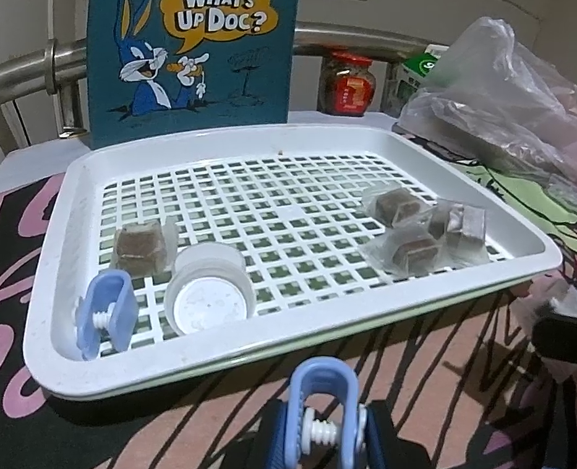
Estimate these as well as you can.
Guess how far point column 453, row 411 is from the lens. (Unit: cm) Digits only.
14.8
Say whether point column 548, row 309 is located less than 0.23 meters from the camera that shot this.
Yes
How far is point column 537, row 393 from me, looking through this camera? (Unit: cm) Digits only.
15.6
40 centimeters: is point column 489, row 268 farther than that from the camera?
No
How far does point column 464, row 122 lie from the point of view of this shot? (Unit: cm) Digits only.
45.0
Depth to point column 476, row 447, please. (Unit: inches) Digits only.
5.2
